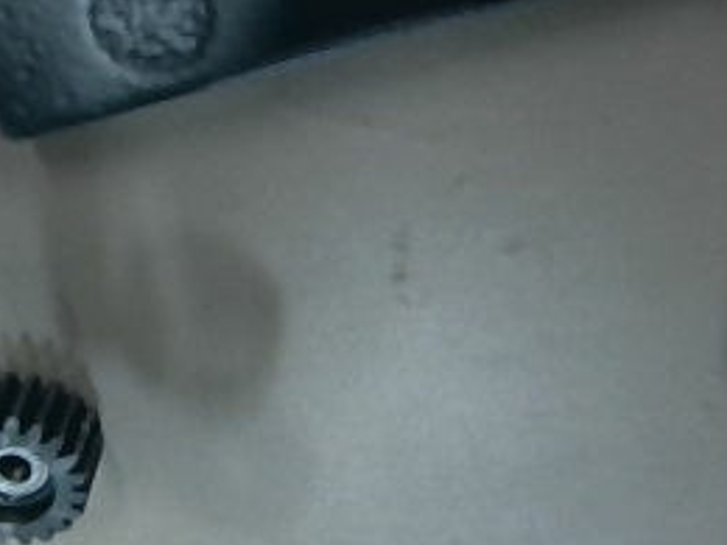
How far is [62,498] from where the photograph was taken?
0.173m

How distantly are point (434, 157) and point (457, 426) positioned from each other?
4.1cm

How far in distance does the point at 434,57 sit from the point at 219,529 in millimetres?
78

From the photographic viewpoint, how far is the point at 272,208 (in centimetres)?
16.4

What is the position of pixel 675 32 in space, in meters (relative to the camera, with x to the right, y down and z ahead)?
(0.037, -0.028, 0.153)

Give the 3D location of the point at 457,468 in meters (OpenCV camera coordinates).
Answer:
(0.013, 0.027, 0.184)

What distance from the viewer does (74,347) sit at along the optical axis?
0.572 ft

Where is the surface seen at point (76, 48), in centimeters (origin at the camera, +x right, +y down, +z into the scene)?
(-3.2, -2.5, 14.4)

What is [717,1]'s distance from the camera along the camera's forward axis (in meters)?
0.152

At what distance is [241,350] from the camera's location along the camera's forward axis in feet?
0.573

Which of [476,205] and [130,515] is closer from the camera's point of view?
[476,205]

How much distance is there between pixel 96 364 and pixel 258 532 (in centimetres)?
3.6

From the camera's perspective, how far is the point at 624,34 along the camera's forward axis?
6.04 inches

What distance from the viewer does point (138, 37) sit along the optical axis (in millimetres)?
143

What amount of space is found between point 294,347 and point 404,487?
0.090 feet

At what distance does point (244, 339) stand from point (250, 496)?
2.6 cm

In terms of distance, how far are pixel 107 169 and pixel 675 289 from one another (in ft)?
0.245

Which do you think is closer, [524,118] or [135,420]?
[524,118]

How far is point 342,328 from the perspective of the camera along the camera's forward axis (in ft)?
0.567

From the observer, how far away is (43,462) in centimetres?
17.5

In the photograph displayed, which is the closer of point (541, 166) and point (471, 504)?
point (541, 166)
